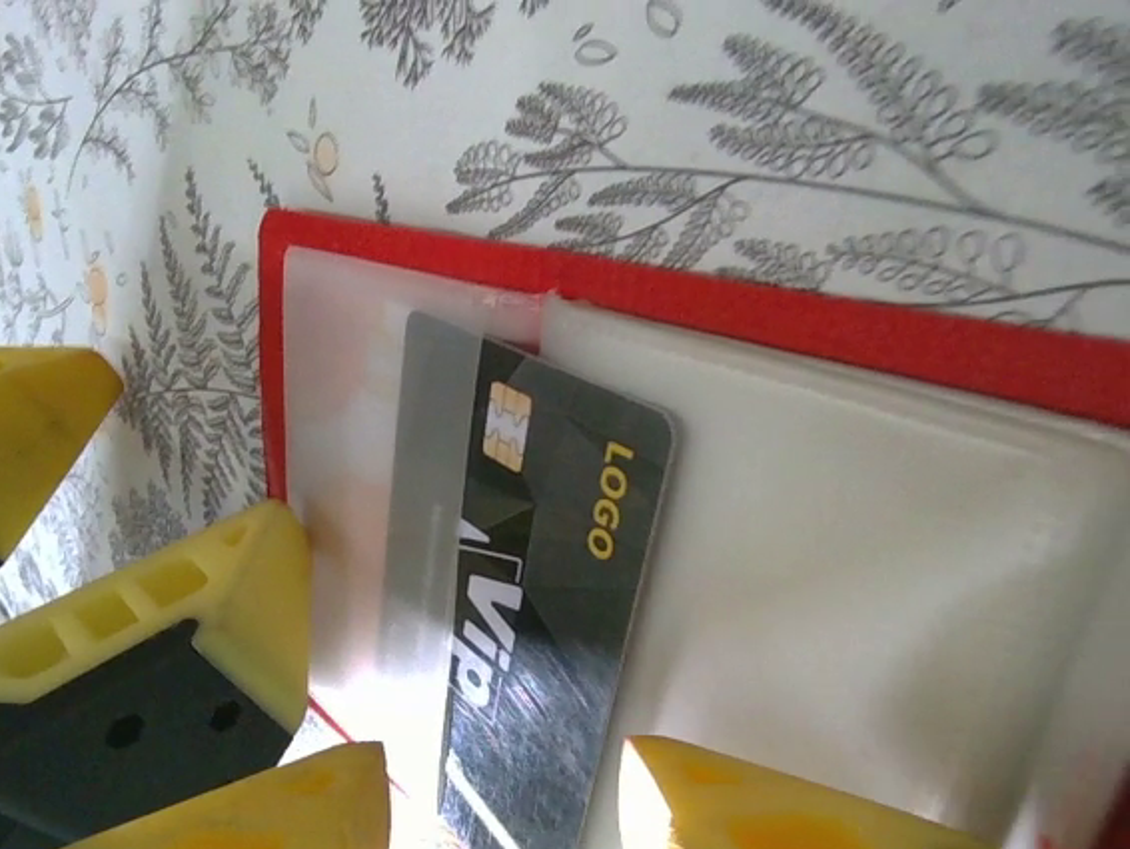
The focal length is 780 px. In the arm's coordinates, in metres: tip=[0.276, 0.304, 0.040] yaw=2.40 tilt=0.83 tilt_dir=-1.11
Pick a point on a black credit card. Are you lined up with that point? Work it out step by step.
Black credit card: pixel (542, 600)
Where the gripper would land, going straight down: (618, 714)
Gap right in the image ≈ -0.013 m
Gap up in the image ≈ 0.014 m
Image right, in the arm's axes = (cos(yaw), sin(yaw)) = (cos(2.40), sin(2.40)) = (-0.737, 0.675)
Image up, in the arm's axes = (-sin(yaw), cos(yaw)) = (-0.675, -0.737)
Move = gap right · image right + gap up · image up = -0.013 · (-0.737, 0.675) + 0.014 · (-0.675, -0.737) = (0.000, -0.019) m
Target = tip + move = (0.276, 0.304) + (0.000, -0.019) = (0.276, 0.285) m
Distance to move = √(0.000² + (-0.019)²) = 0.019 m
Lined up (within 0.02 m)? 0.019 < 0.02, so yes
